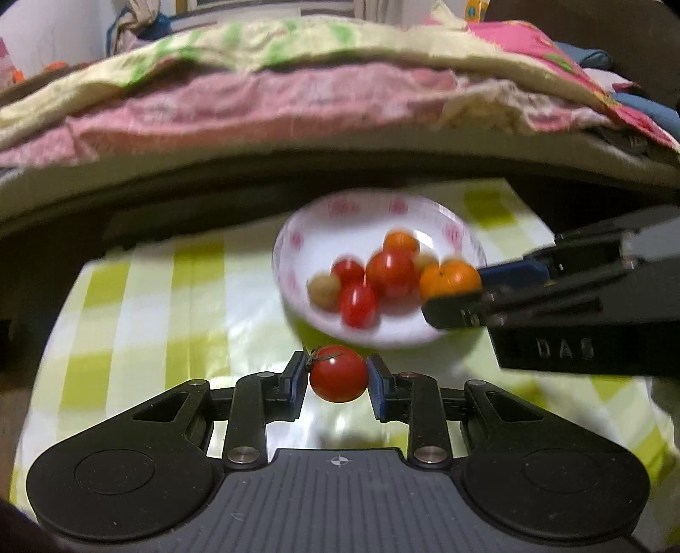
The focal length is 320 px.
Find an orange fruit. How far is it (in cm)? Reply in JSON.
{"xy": [398, 238], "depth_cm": 26.5}
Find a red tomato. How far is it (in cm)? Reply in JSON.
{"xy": [338, 377], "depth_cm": 13.0}
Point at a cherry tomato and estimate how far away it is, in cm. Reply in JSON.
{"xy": [390, 271], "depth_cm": 23.0}
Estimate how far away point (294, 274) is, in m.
0.254
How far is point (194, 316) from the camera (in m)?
0.245
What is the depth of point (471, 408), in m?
0.084
